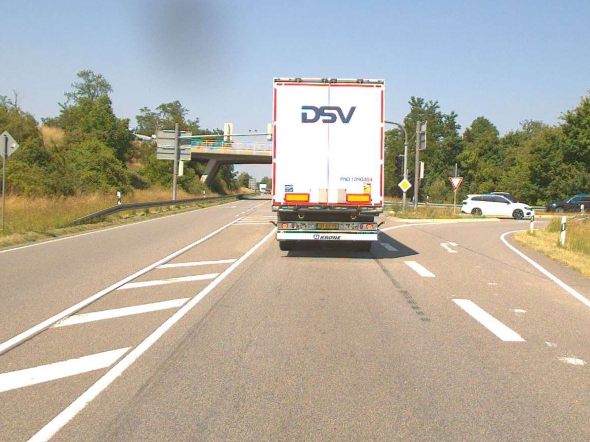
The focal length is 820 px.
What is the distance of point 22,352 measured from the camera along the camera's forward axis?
7717 mm

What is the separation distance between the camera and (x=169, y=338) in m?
8.41

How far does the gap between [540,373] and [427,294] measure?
5.24 meters

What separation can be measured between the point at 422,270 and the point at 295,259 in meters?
3.28

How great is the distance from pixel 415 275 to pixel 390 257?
13.0 feet

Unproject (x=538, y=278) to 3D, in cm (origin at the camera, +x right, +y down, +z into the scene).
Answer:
(451, 102, 1497)

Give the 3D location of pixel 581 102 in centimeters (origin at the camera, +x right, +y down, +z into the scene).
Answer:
(2549, -1007, 7122)

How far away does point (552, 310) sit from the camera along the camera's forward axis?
10906 millimetres

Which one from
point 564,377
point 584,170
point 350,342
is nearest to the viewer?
point 564,377

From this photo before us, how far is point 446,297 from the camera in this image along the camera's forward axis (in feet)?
39.2

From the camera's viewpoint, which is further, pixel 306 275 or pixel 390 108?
pixel 390 108

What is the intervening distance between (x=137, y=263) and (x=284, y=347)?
9.39 meters

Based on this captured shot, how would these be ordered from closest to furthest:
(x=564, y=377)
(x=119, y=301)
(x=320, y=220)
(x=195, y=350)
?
(x=564, y=377) → (x=195, y=350) → (x=119, y=301) → (x=320, y=220)

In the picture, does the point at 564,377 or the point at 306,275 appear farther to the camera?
the point at 306,275

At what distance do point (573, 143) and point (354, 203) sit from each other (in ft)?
188

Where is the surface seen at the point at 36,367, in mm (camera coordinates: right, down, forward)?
(-2198, 1190, 7124)

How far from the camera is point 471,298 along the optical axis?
1182 centimetres

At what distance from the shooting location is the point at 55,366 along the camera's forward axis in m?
7.12

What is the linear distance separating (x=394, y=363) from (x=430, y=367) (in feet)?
1.12

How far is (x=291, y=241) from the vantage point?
828 inches

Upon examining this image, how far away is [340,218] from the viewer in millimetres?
20435

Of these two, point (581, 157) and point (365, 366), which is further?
point (581, 157)

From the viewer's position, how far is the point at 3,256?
60.5 ft
